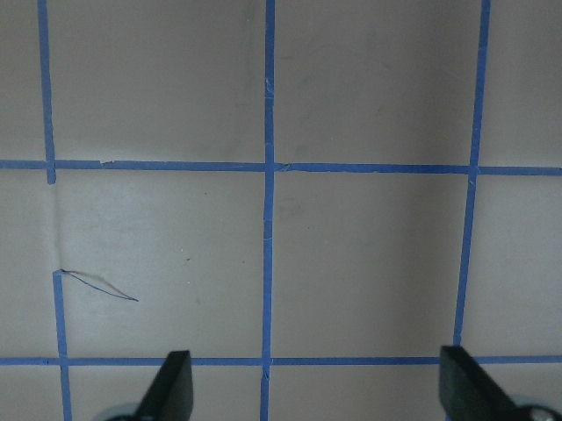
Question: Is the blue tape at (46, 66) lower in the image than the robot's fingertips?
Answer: No.

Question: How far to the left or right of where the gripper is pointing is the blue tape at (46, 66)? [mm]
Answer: I'd say 269mm to the left.

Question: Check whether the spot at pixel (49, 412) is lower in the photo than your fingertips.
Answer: Yes.

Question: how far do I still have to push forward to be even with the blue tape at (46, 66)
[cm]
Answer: 30.0cm or so.

